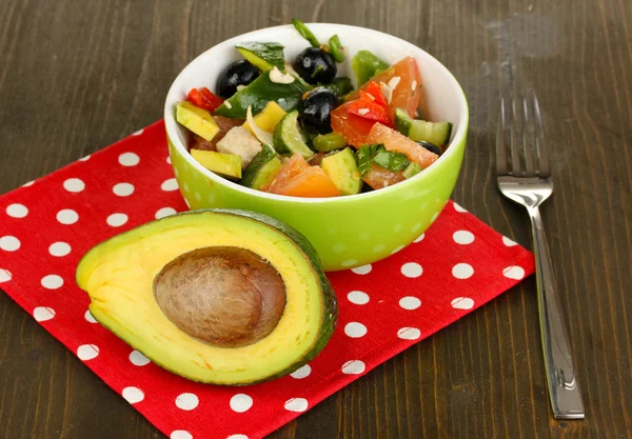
The distance from the camera to the metal fork near [531, 197] is 0.665m.
The green polka dot bowl near [339, 215] sits 0.582m from the camera.
The metal fork near [531, 197] and the halved avocado near [213, 296] sit about 0.189m from each other.
The camera sees the bowl of salad near [320, 136] at a depth of 0.626m.
The estimated depth of the tomato piece near [400, 144] from the camera is 0.602m.
The spot at pixel [313, 195] lies at roughly 0.589m from the camera.
The z-distance from the camera to the halved avocado near [213, 296] is 0.547m.
